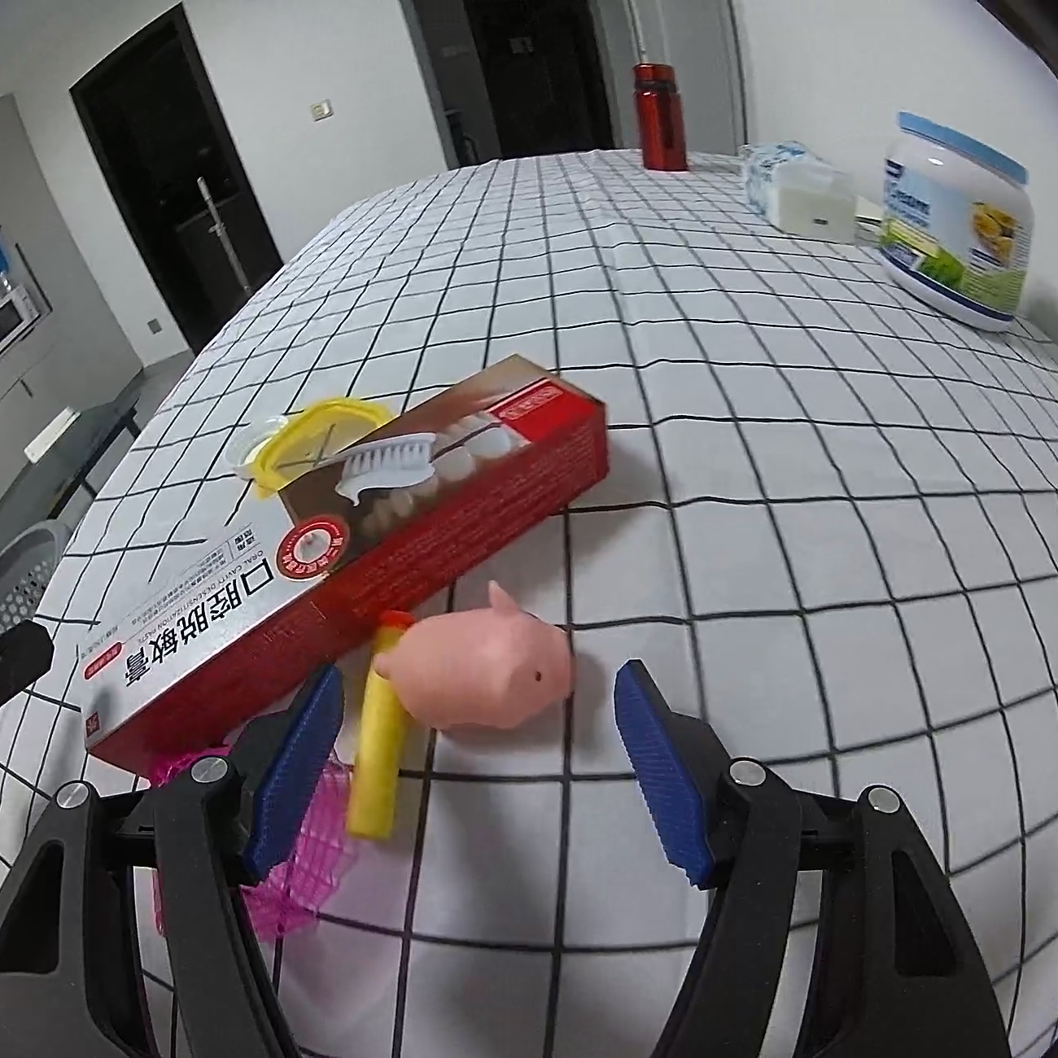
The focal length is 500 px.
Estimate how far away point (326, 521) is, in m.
0.148
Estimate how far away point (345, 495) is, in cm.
15.4
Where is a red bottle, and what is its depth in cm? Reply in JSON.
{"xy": [659, 152], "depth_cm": 52.0}
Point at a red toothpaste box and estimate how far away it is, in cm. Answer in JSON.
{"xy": [396, 516], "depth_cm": 14.3}
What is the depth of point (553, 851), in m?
0.110
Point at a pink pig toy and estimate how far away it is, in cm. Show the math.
Position in the image: (491, 666)
Opposite edges: (405, 709), (552, 625)
Apparent span = √((552 − 405)² + (709 − 625)²) = 169 px
Real span ≈ 4.3 cm
Depth = focal length × real span ÷ apparent span = 500 × 4.3 ÷ 169 = 12.7 cm
